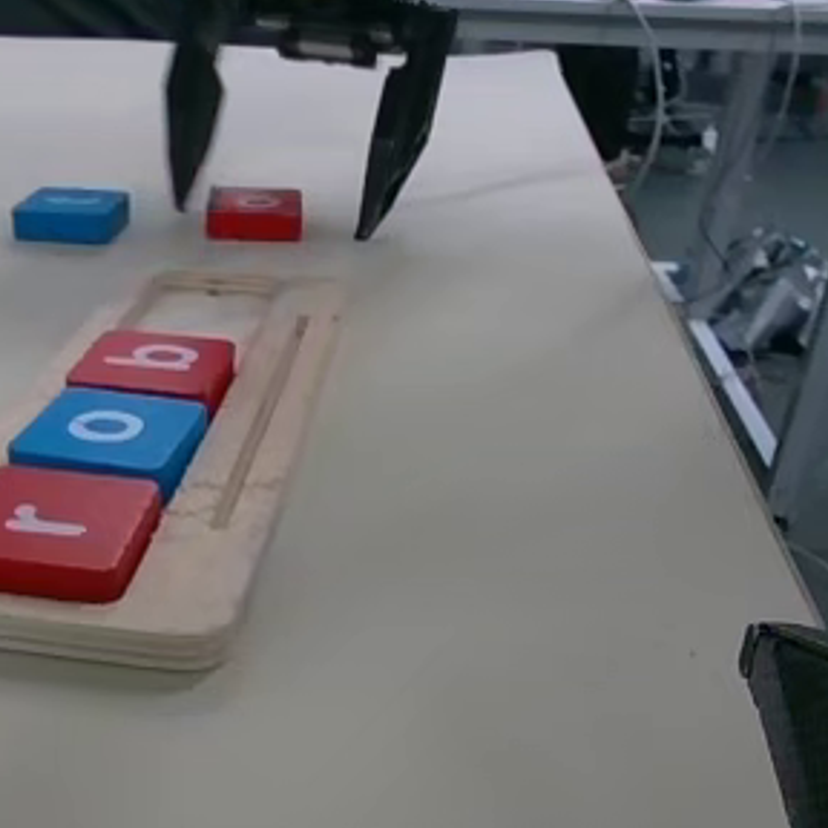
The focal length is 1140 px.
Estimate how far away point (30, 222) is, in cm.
34.0
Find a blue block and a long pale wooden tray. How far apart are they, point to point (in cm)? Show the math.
Blue block: at (90, 432), depth ~ 21.1 cm
Long pale wooden tray: at (179, 613), depth ~ 17.1 cm
Gap in the image plane ~ 3.8 cm
Depth gap = 21.1 - 17.1 = 4.0 cm
Straight-line distance = sqrt(gap in the image plane**2 + depth gap**2) = sqrt(3.8**2 + 4.0**2) = 5.5 cm
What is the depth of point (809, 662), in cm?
9.2
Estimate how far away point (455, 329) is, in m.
0.29
